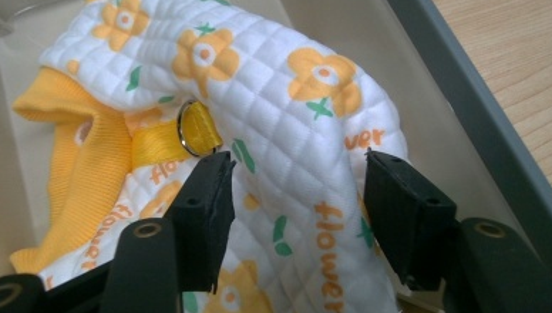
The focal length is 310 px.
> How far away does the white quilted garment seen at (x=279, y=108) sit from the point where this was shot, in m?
0.096 m from the camera.
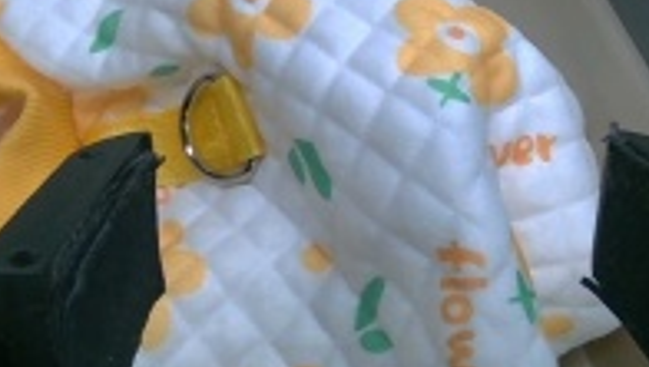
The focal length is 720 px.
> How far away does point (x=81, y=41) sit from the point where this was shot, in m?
0.175 m from the camera.
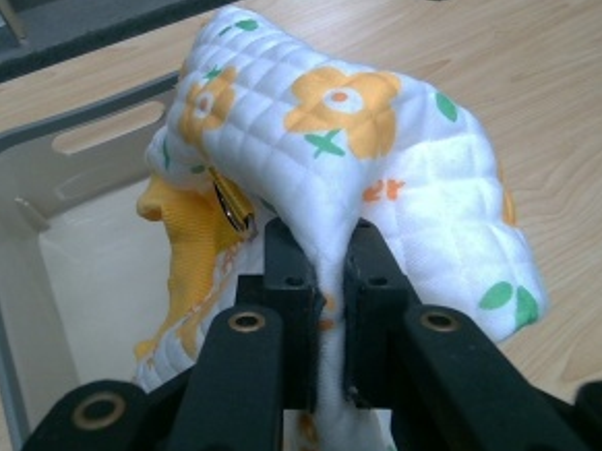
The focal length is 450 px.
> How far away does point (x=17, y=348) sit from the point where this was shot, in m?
0.230 m from the camera.
